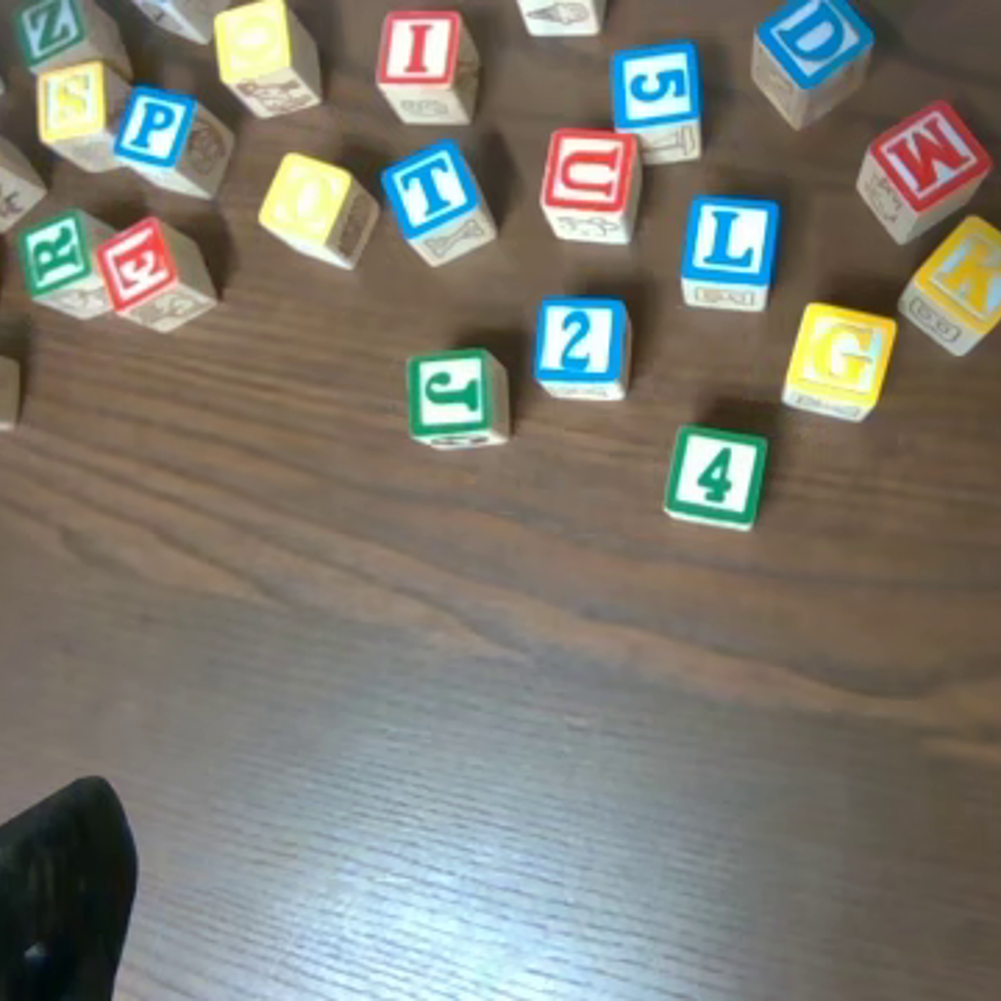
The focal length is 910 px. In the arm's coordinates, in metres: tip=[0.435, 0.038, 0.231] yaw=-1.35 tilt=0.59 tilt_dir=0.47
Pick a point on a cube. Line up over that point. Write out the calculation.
Cube: pixel (735, 223)
Where the gripper would land: (669, 686)
Gap right in the picture ≈ 0.027 m
Gap up in the picture ≈ 0.159 m
Picture right, in the arm's axes = (cos(yaw), sin(yaw)) = (cos(-1.35), sin(-1.35)) = (0.219, -0.976)
Picture up, in the arm's axes = (-sin(yaw), cos(yaw)) = (0.976, 0.219)
Move = gap right × picture right + gap up × picture up = 0.027 × (0.219, -0.976) + 0.159 × (0.976, 0.219) = (0.161, 0.008) m
New position = tip + move = (0.435, 0.038) + (0.161, 0.008) = (0.596, 0.046) m
Length of the move = √(0.161² + 0.008²) = 0.161 m
Already lined up (within 0.02 m)? 0.161 ≥ 0.02, so no
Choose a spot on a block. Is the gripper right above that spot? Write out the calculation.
Block: pixel (974, 279)
Where the gripper would land: (669, 686)
Gap right in the picture ≈ 0.103 m
Gap up in the picture ≈ 0.134 m
Picture right, in the arm's axes = (cos(yaw), sin(yaw)) = (cos(-1.35), sin(-1.35)) = (0.219, -0.976)
Picture up, in the arm's axes = (-sin(yaw), cos(yaw)) = (0.976, 0.219)
Move = gap right × picture right + gap up × picture up = 0.103 × (0.219, -0.976) + 0.134 × (0.976, 0.219) = (0.153, -0.071) m
New position = tip + move = (0.435, 0.038) + (0.153, -0.071) = (0.588, -0.033) m
Length of the move = √(0.153² + (-0.071)²) = 0.169 m
Lined up (within 0.02 m)? 0.169 ≥ 0.02, so no
